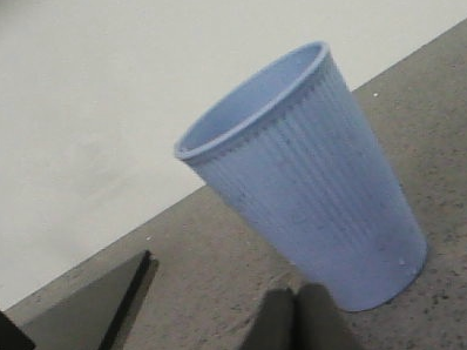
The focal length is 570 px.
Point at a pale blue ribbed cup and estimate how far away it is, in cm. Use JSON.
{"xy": [286, 147], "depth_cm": 21.5}
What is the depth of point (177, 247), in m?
0.50
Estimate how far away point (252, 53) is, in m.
0.55
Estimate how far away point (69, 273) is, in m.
0.64
